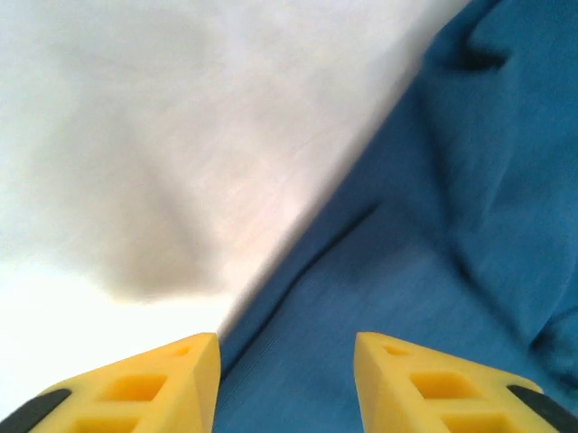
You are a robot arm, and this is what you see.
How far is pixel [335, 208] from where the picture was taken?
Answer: 110 mm
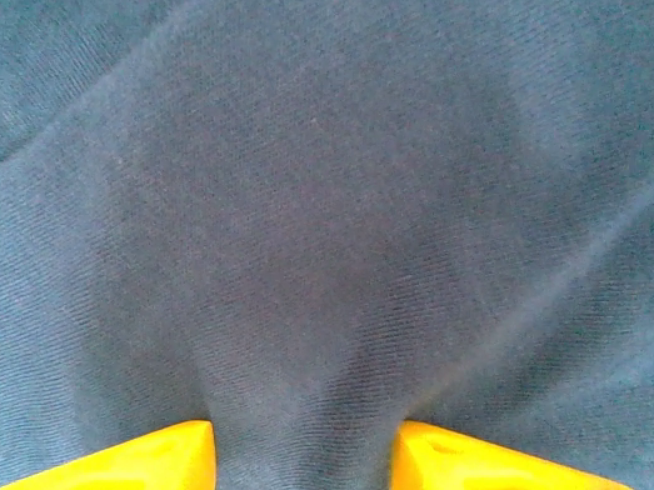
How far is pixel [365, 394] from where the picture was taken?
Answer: 91 mm
